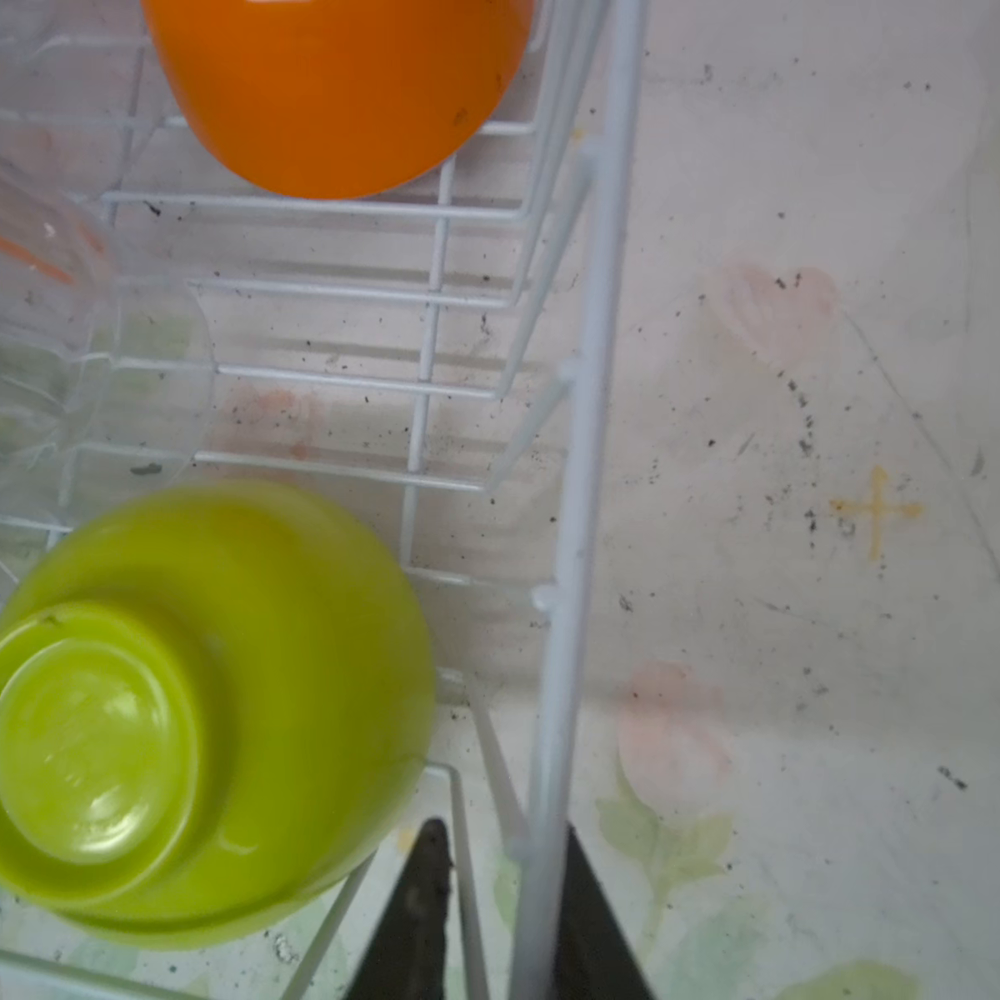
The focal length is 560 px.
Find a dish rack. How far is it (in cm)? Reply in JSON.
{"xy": [484, 202], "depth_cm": 19.3}
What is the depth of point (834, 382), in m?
0.174
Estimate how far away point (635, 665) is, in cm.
17.4
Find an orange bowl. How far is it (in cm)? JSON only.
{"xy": [328, 95], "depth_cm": 14.4}
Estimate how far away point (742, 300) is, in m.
0.180
